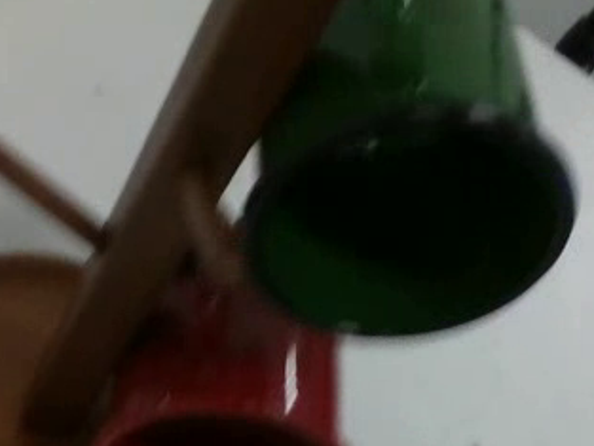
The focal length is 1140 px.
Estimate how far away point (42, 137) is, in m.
0.56
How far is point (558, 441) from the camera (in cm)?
60.3
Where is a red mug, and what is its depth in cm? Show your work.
Position in the image: (222, 412)
Opposite edges: (113, 397), (337, 428)
Size in pixels = sqrt((337 - 113)**2 + (428 - 397)**2) = 226 px
Actual size ~ 7.9 cm
Depth = focal length * actual size / size in pixels = 1140 * 7.9 / 226 = 39.8 cm
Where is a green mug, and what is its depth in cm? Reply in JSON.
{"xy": [412, 200], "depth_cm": 36.1}
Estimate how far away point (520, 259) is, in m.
0.33
